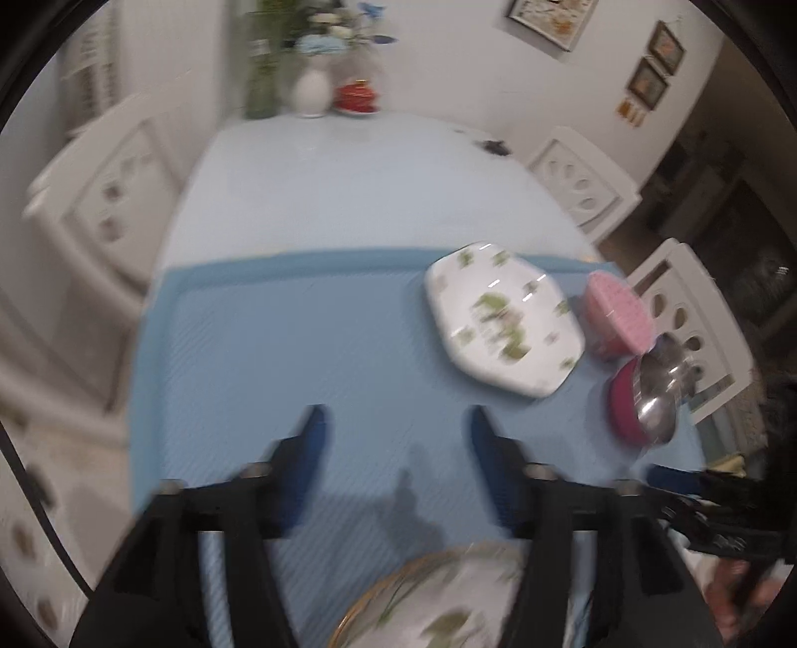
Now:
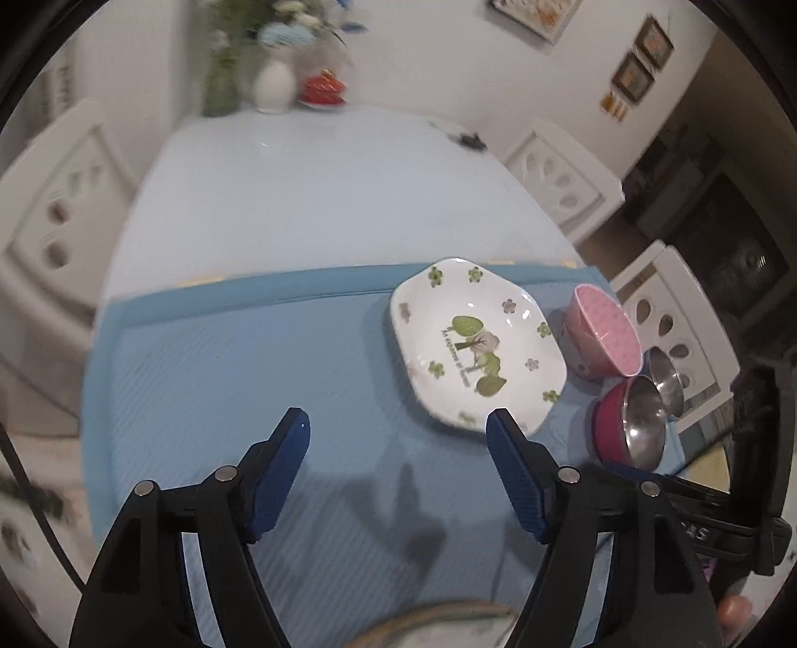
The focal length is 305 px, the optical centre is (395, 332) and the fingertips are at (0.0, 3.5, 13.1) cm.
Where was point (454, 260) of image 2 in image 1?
[484, 245]
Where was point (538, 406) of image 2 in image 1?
[556, 374]
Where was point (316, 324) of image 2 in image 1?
[360, 293]
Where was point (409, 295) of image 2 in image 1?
[443, 272]
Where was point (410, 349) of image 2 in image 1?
[444, 317]
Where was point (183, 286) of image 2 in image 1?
[235, 261]
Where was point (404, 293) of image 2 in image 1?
[438, 270]
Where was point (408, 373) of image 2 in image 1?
[442, 337]
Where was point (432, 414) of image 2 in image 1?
[465, 372]
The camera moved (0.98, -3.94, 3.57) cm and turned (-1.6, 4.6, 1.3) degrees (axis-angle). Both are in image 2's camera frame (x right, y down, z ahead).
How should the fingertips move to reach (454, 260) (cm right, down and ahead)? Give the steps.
Same point in image 1: (484, 245)
Lens distortion: too large to triangulate
Depth by eye ≈ 32.0 cm
Right of the camera ≈ 6.4 cm
Down from the camera ≈ -7.7 cm
From the fingertips = (right, down, depth) − fingertips = (6.4, -7.7, 32.0) − (0.0, 3.5, 13.1) = (6.4, -11.2, 18.9) cm
Would the fingertips close on that exact spot? no
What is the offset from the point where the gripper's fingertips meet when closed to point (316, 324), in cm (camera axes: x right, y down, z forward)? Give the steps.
Same point in image 1: (360, 293)
Lens distortion: small
Corrected for the turn = (360, 293) rotated by (1.6, -4.6, -1.3) degrees = (334, 285)
Shift in y = 285 − 324 = -39 px
Pixels from centre = 285 − 332 = -47 px
Depth = (focal length × move down − pixels from centre × move ahead) ÷ shift = (305 × (-3.94) − (-47) × 3.57) ÷ (-39) = (-1201.7 − (-167.79)) ÷ (-39) = -1033.91 ÷ (-39) = 26.5 cm
Right of the camera ≈ -7.0 cm
Down from the camera ≈ -0.7 cm
From the fingertips = (right, down, depth) − fingertips = (-7.0, -0.7, 26.5) − (0.0, 3.5, 13.1) = (-7.0, -4.2, 13.4) cm
Would the fingertips close on that exact spot? no
